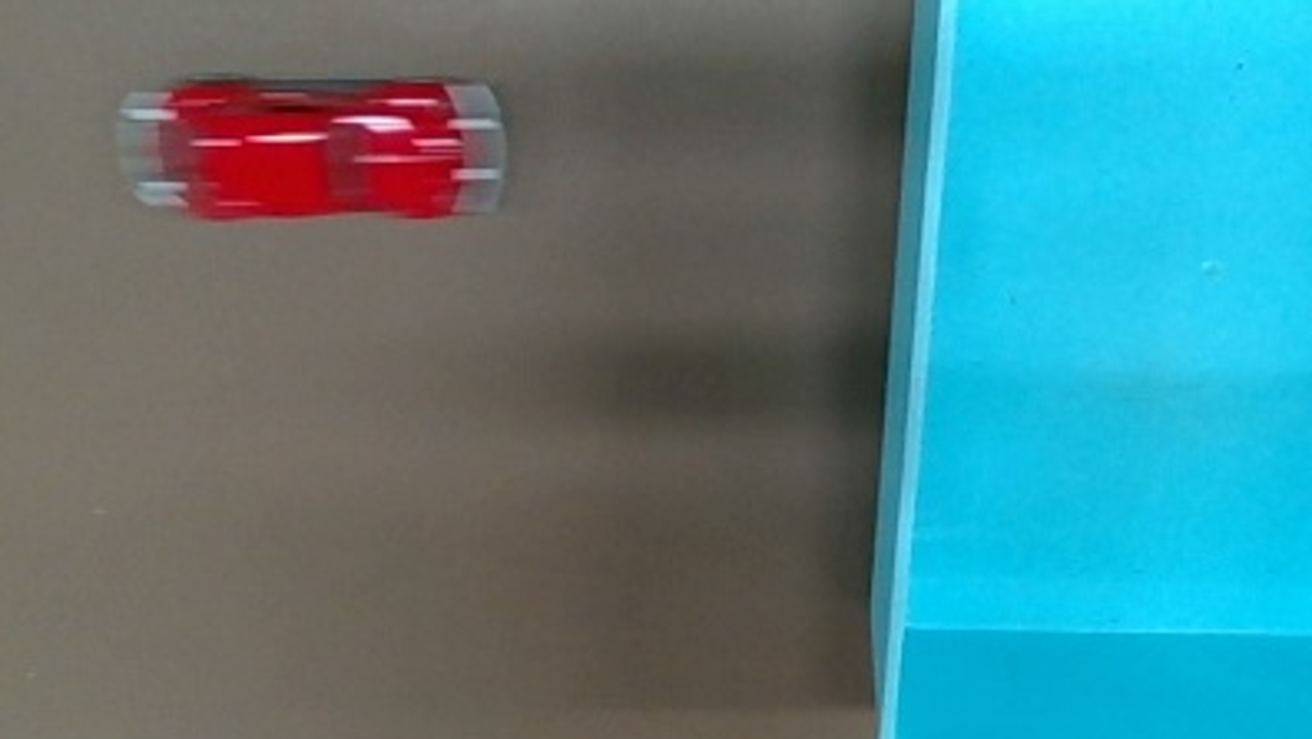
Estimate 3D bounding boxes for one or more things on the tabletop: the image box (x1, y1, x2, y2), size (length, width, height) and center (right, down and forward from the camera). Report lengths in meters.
red toy car: [119, 76, 504, 219], [0.129, 0.043, 0.029], [-0.118, -0.073, 0.427] m

